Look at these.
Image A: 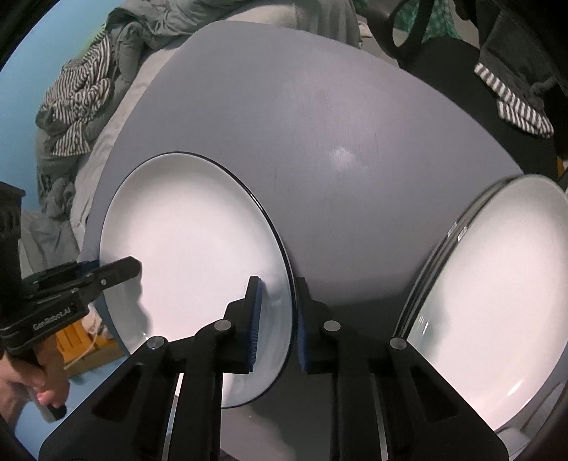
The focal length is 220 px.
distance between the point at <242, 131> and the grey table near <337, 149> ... 0.064 m
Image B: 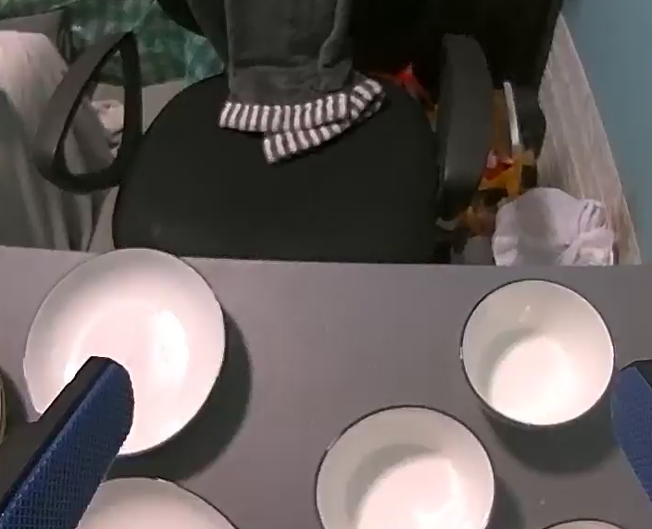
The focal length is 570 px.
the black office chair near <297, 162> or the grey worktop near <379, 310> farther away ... the black office chair
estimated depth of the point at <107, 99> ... 1.567 m
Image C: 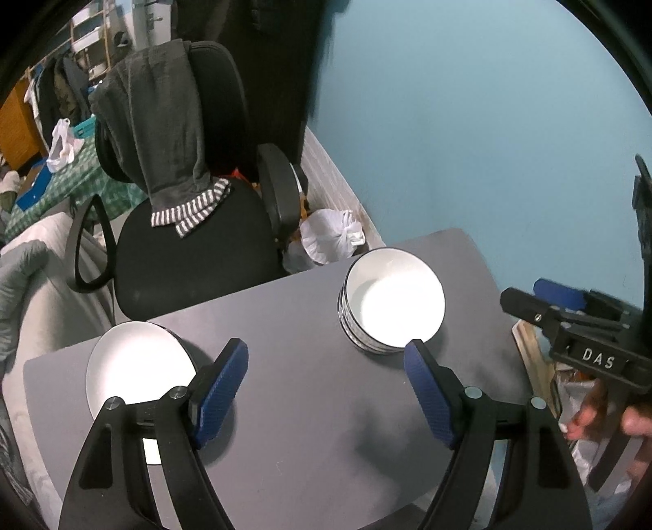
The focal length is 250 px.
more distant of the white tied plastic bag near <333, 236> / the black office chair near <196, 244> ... the white tied plastic bag
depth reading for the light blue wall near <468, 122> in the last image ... 0.329 m
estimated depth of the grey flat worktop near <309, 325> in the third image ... 0.321 m
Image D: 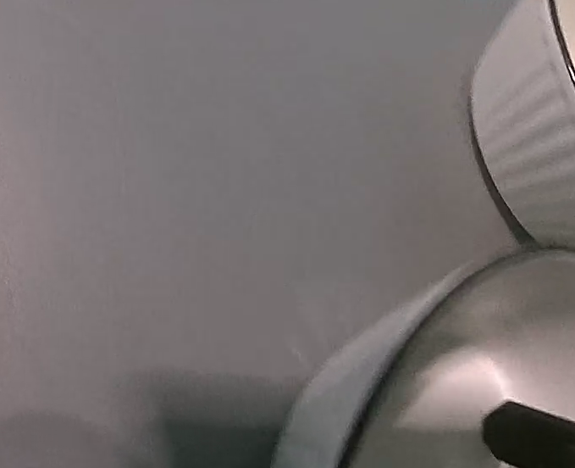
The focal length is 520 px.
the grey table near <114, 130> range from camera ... 0.131 m
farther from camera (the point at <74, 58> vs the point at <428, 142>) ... the point at <428, 142>
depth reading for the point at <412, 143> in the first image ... 0.104 m
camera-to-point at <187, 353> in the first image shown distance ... 0.066 m
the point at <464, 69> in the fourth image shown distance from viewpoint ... 0.181 m
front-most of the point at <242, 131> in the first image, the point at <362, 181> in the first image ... the point at <362, 181> in the first image
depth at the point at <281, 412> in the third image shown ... 0.268 m
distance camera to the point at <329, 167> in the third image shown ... 0.891 m
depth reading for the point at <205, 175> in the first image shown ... 0.122 m
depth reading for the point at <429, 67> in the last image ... 0.175 m
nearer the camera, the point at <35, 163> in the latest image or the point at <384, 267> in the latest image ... the point at <35, 163> in the latest image
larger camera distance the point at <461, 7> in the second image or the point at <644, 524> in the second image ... the point at <461, 7> in the second image
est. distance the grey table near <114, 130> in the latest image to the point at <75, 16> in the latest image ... 0.040 m
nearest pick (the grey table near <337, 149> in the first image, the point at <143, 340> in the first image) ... the grey table near <337, 149> in the first image
